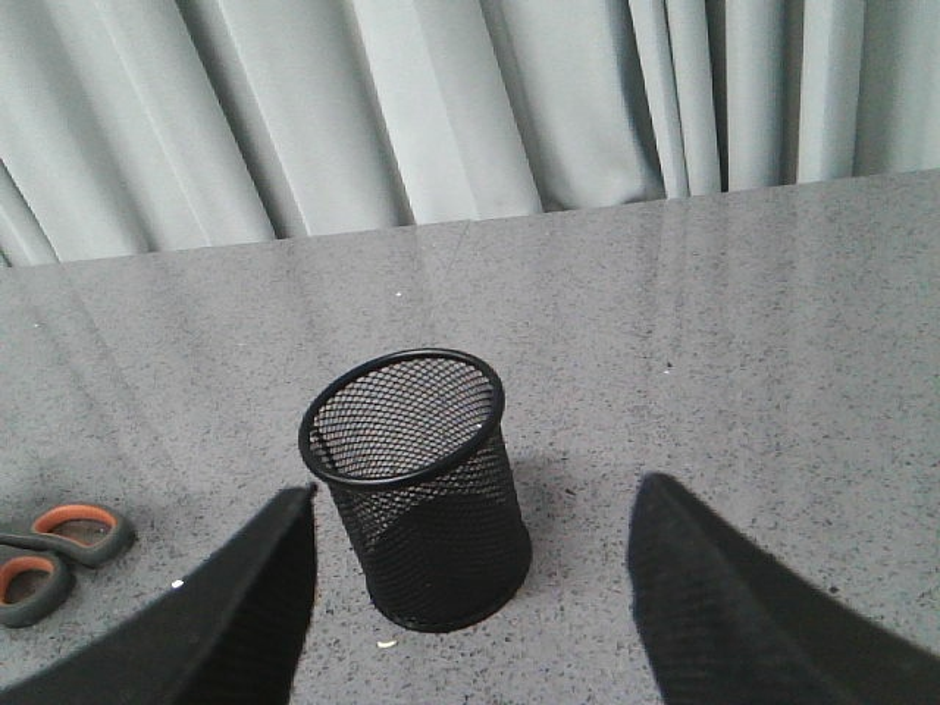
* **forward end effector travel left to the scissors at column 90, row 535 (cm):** 25
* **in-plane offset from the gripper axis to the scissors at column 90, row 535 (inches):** left by 8, down by 7
